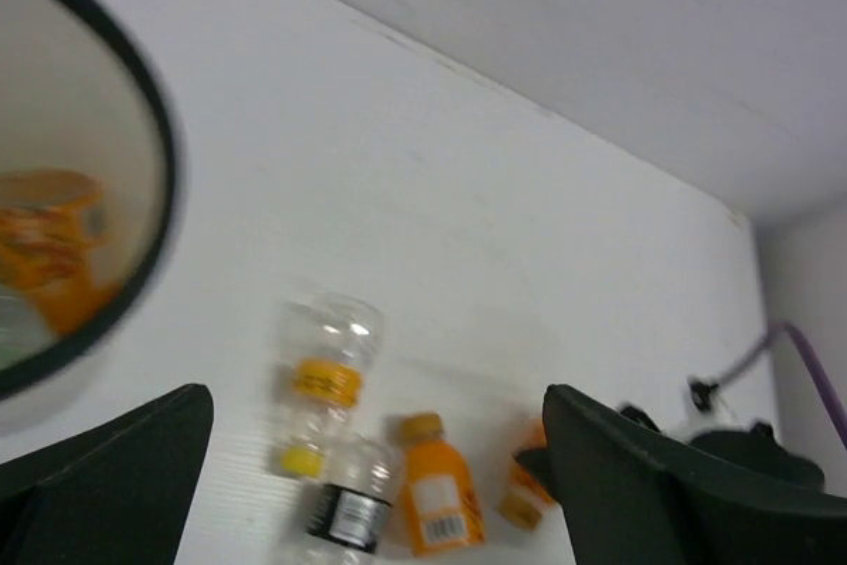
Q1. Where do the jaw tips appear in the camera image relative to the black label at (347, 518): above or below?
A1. The jaw tips appear above the black label at (347, 518) in the camera image.

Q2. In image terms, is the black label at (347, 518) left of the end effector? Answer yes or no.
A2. Yes

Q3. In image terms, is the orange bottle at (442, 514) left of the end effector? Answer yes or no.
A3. No

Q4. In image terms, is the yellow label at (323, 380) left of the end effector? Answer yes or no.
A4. Yes

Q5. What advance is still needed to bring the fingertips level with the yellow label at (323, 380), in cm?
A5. Roughly 16.4 cm.

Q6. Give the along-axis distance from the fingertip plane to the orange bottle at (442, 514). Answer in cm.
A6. I'd say 8.3 cm.

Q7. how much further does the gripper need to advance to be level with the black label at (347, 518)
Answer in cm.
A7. 7.1 cm forward.

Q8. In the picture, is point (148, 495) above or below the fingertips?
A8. Point (148, 495) appears below the fingertips in the picture.

